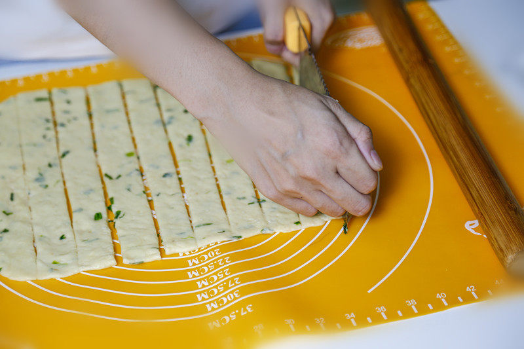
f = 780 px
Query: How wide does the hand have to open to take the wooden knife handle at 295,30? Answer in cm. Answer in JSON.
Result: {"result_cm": 2.2}
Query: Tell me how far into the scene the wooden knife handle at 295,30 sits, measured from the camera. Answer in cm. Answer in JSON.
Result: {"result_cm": 66.5}
